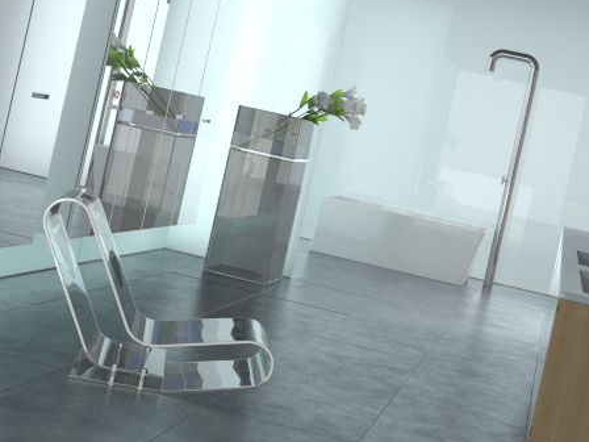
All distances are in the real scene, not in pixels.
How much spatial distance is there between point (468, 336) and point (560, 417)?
5.65m

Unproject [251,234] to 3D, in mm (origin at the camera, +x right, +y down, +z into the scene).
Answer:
(-366, 116, 10329)

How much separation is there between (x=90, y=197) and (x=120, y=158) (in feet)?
8.12

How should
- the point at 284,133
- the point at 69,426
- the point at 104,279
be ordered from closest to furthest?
the point at 69,426
the point at 104,279
the point at 284,133

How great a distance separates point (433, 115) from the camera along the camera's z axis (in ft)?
47.7

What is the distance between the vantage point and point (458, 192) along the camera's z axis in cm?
1450

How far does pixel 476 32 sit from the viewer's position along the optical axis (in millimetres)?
14364

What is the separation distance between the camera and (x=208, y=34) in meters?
9.86

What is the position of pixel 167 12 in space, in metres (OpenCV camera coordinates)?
(-0.95, -1.57, 8.84)

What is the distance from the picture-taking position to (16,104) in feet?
22.7

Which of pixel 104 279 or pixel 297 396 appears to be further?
pixel 104 279

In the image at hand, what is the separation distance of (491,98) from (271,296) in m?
5.68

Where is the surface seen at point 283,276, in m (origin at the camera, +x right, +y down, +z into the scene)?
(-0.10, 0.52, 11.09)

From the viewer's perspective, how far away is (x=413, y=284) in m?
12.6

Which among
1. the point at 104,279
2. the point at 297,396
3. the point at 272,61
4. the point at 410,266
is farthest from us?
the point at 410,266

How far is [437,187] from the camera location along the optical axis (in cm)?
1456

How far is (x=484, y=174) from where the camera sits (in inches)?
567

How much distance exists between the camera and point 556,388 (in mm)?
4222

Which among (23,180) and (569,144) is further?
(569,144)

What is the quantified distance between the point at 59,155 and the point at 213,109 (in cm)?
260

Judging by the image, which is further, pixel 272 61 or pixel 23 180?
pixel 272 61

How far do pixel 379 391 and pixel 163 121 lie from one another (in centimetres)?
329

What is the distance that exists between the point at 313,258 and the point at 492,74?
342 centimetres
